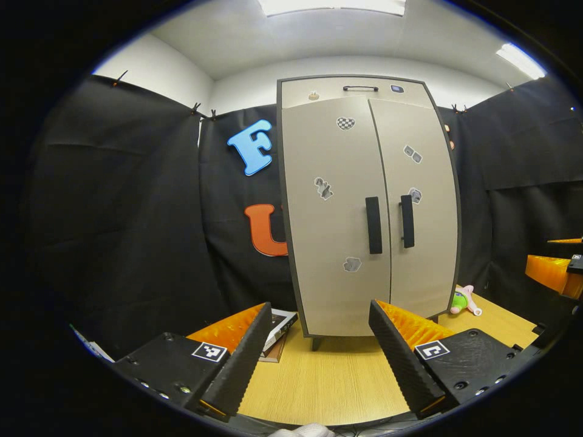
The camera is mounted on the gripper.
Say whether pixel x=449, y=234 is located less than 74 cm from the camera that shot this. (Y/N)
Y
Tell me: the shoe cabinet near x=362, y=212 or pixel x=201, y=111, which is nearer the camera?
the shoe cabinet near x=362, y=212
Please tell me the depth of the plush toy near x=464, y=300 as seen from the camera.
around 48.3 cm
Given pixel x=444, y=238 and pixel x=343, y=340, return the one farther from the camera.
pixel x=343, y=340
How far does pixel x=420, y=243 lie from the point of view of this shot?
around 41.0 cm
Estimate the camera's range to pixel x=420, y=234.
around 40.8 cm
How far is the shoe cabinet near x=362, y=212 to the plush toy near x=464, y=300?
around 66.5 cm
What's the camera's distance to pixel x=361, y=196?
around 42.4 cm
